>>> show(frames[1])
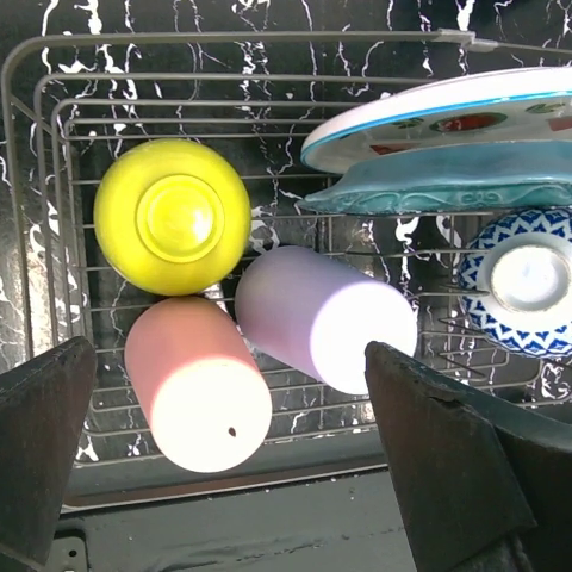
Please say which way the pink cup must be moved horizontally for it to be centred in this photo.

Right.

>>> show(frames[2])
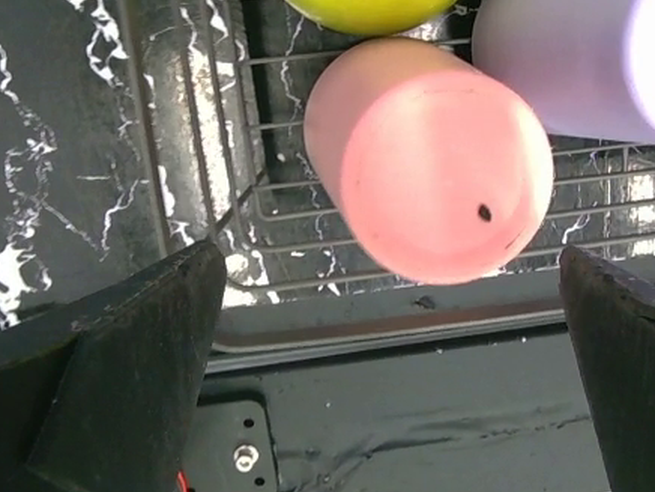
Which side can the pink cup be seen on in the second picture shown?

Right.

